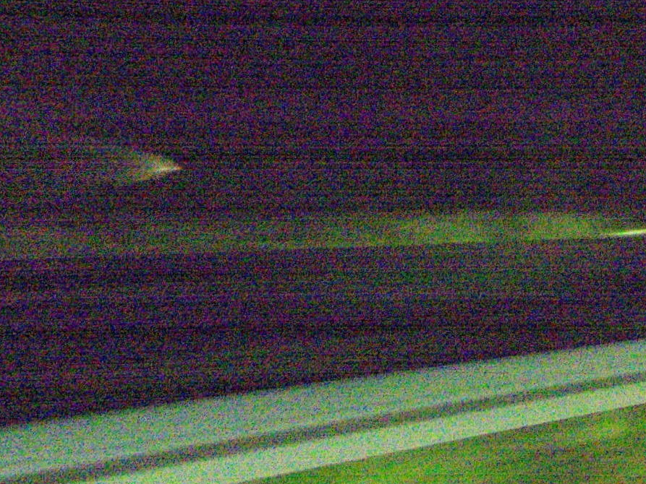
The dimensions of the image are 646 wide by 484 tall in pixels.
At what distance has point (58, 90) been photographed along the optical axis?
2474 centimetres

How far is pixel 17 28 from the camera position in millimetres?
26126

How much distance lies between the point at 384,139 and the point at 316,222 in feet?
27.0

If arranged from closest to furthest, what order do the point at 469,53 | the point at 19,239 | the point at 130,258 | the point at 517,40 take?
1. the point at 130,258
2. the point at 19,239
3. the point at 469,53
4. the point at 517,40

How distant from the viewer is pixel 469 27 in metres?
27.9

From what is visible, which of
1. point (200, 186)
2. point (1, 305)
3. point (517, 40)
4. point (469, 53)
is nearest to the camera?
point (1, 305)

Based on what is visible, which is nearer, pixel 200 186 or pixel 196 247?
pixel 196 247

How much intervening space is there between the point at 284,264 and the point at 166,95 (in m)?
11.9

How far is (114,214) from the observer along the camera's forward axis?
79.5 ft

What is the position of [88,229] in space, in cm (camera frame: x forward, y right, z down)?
(2296, -677, -43)

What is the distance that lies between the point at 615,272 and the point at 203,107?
70.7 ft

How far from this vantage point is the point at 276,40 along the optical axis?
26.1 metres

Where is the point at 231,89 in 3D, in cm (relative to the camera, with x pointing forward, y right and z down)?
(2680, -326, -535)

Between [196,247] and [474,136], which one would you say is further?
[474,136]

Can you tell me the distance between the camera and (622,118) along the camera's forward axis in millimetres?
32209

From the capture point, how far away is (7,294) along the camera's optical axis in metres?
4.90

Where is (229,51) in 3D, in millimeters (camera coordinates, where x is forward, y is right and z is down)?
(27885, -3468, -7005)

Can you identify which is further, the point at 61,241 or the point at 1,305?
the point at 61,241

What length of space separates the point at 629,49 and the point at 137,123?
2234 centimetres

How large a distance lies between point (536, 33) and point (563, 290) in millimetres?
32435

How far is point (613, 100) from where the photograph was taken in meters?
32.7

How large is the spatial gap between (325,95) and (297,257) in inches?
451

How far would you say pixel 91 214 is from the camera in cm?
2381
